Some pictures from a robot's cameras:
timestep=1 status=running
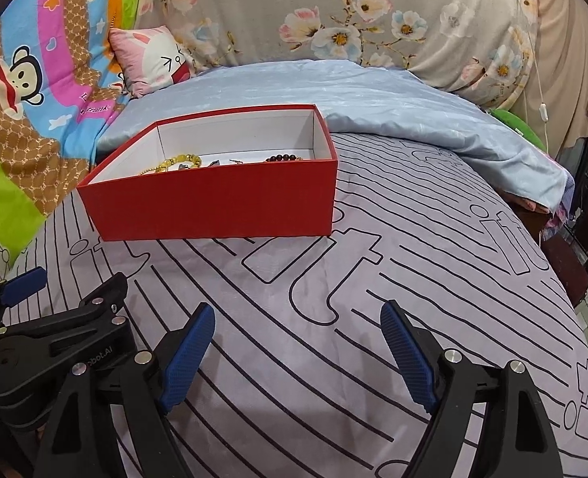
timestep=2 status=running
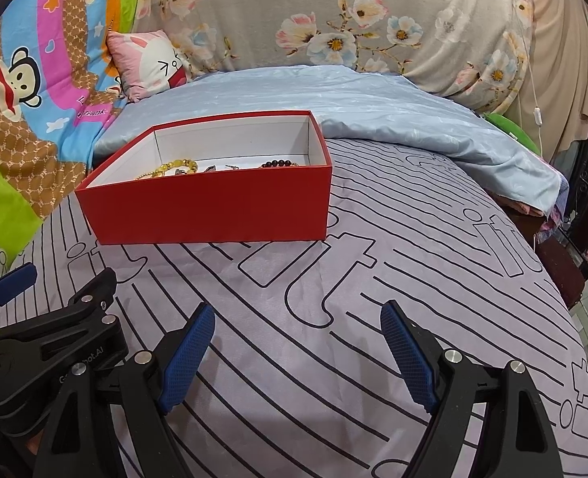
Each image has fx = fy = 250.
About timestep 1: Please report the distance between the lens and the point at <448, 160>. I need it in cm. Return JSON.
{"value_cm": 33.3}
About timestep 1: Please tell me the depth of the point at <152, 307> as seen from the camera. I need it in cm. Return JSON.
{"value_cm": 15.4}
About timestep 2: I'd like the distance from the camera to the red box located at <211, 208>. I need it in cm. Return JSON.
{"value_cm": 18.0}
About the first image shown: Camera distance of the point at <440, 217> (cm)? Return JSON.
{"value_cm": 21.9}
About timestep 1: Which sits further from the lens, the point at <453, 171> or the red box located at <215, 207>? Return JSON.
{"value": "point at <453, 171>"}
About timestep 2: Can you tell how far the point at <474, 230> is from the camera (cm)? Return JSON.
{"value_cm": 21.3}
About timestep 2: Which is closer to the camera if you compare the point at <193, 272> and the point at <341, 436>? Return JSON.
{"value": "point at <341, 436>"}
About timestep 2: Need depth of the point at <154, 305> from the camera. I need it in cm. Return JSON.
{"value_cm": 15.8}
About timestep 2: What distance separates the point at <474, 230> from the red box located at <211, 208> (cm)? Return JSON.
{"value_cm": 25.3}
